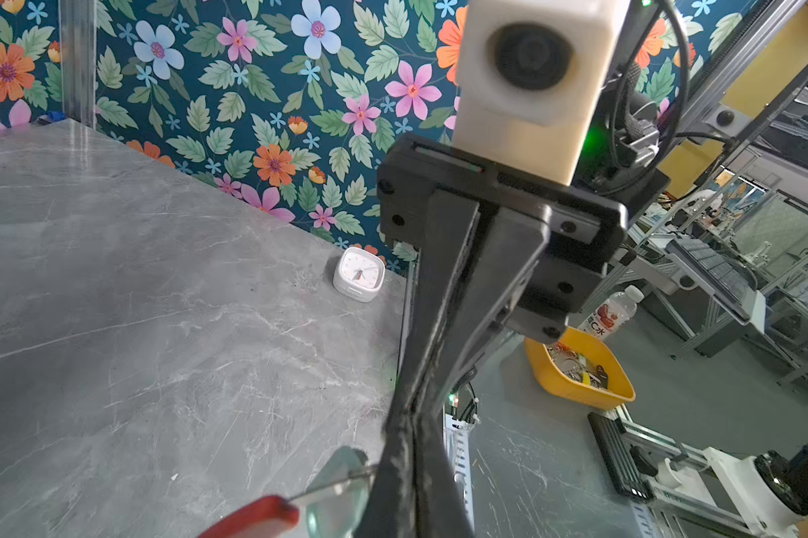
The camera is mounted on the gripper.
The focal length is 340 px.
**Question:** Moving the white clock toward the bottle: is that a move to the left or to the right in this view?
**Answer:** right

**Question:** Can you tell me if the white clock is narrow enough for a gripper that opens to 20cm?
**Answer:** Yep.

